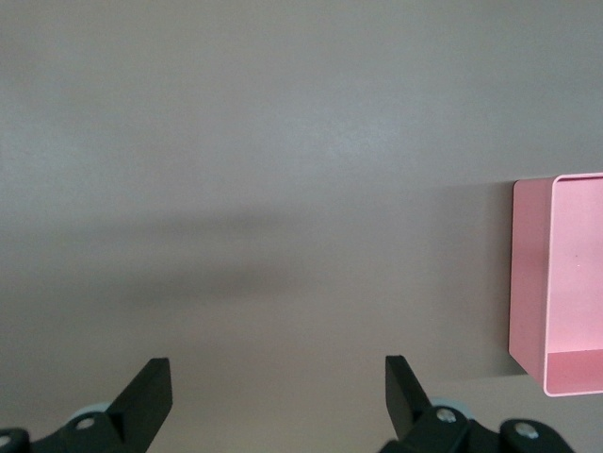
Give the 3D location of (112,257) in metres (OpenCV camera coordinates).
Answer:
(-0.300, 0.046, 0.568)

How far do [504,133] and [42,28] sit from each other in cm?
70.3

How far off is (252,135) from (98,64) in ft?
0.803

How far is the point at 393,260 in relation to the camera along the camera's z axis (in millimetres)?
587

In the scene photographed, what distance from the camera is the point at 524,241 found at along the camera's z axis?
55.6cm

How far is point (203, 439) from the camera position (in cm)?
61.7

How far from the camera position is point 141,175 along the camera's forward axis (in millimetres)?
553

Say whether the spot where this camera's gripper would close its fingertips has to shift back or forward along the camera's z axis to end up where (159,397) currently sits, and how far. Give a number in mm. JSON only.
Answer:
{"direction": "back", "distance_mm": 24}

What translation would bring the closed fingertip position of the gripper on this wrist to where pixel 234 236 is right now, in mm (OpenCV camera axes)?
(-98, -47, 408)

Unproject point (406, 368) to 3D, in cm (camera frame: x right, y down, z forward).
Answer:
(3.7, 5.1, 13.3)

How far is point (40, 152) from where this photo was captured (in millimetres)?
542

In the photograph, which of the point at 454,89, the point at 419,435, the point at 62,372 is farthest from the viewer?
the point at 62,372

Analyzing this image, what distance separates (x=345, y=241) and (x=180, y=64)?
14.27 inches

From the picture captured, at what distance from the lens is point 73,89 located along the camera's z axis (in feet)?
1.747

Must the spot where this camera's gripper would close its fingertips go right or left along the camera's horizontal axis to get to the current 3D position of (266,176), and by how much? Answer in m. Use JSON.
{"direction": "left", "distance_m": 0.047}

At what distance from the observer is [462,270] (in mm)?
595

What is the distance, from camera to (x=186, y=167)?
1.819 feet

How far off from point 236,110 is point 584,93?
53.8 cm

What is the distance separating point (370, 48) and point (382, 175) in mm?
188

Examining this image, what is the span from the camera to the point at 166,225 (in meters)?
0.565

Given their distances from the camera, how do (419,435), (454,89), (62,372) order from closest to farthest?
(419,435)
(454,89)
(62,372)

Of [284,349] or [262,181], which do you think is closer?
[262,181]

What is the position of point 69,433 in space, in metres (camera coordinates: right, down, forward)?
(-0.065, 0.057, 0.100)

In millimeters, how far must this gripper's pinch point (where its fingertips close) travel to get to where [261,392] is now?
498

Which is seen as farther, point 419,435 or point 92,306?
point 92,306

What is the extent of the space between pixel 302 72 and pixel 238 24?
11.5 cm
